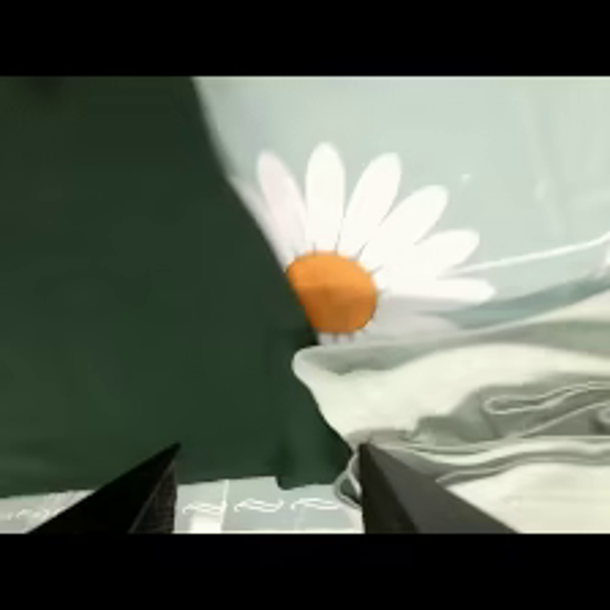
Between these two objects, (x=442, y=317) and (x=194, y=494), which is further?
(x=194, y=494)

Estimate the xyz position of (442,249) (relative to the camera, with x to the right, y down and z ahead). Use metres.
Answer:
(0.068, -0.035, 0.240)

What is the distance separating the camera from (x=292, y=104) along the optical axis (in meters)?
0.23

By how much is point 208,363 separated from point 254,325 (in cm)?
3.5

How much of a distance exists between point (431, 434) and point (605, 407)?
0.210 ft

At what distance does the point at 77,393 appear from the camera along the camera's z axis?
0.34 m

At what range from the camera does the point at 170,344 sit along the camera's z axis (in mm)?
304

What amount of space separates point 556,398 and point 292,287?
0.11 meters

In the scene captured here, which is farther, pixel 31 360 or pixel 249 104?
pixel 31 360

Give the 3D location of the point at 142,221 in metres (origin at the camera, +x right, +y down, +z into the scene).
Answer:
(-0.053, -0.051, 0.270)

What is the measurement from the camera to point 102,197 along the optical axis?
0.27 metres

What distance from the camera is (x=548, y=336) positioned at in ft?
0.77

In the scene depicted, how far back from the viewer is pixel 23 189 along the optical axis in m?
0.28

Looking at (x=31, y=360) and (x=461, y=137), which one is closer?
(x=461, y=137)

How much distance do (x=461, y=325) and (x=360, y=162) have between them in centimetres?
7.8

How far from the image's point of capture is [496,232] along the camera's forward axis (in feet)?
0.76

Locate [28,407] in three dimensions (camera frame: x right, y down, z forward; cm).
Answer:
(-13.6, 3.9, 36.0)

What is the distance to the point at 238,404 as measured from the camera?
311 millimetres

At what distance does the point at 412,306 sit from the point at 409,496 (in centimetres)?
12.0

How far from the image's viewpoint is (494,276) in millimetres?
240

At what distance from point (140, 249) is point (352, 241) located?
0.10m
